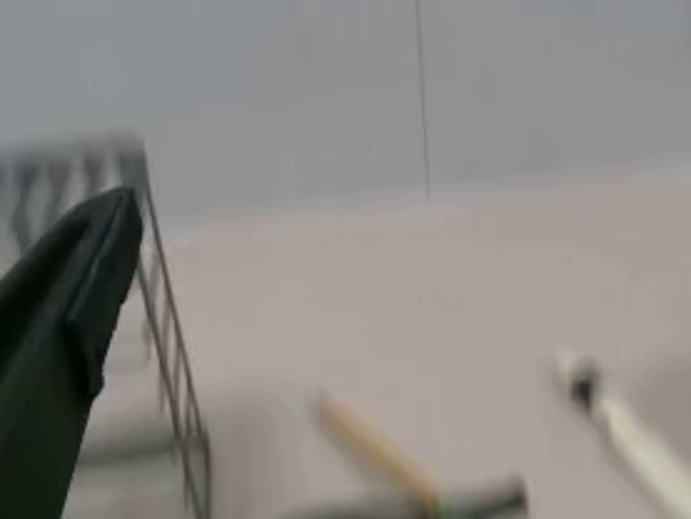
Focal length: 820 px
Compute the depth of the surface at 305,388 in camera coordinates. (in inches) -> Looks like 24.5 in.
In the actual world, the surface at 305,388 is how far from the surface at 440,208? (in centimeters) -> roughly 38.7 cm
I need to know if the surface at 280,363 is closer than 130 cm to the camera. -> Yes.
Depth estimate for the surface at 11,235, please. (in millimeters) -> The camera is 396 mm from the surface at 11,235.
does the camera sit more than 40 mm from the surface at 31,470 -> Yes.
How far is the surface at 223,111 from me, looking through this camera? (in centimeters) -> I'd estimate 88.7 cm.
